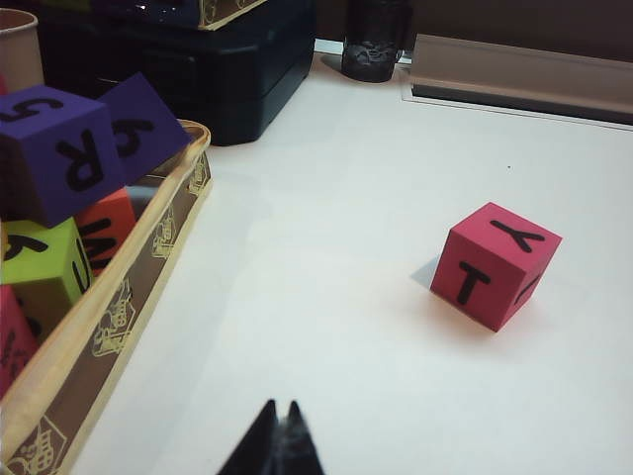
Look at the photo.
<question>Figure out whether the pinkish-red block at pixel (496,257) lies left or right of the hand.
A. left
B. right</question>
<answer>B</answer>
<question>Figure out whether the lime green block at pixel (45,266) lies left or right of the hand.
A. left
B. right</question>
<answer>A</answer>
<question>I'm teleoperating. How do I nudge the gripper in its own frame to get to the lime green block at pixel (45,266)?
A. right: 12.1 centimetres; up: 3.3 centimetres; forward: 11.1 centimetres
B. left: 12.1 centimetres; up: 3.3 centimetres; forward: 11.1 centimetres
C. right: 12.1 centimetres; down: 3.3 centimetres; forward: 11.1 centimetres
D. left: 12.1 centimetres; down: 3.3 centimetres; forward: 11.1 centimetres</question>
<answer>D</answer>
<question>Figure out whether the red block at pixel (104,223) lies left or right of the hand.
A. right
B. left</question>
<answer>B</answer>
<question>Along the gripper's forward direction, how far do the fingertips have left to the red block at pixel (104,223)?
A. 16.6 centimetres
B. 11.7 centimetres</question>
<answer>A</answer>
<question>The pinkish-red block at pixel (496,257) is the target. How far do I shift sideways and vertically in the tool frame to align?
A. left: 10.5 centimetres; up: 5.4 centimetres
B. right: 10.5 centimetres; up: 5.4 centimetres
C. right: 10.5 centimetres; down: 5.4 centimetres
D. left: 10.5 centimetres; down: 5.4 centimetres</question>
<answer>C</answer>
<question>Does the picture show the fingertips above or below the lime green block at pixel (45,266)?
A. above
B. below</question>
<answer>B</answer>
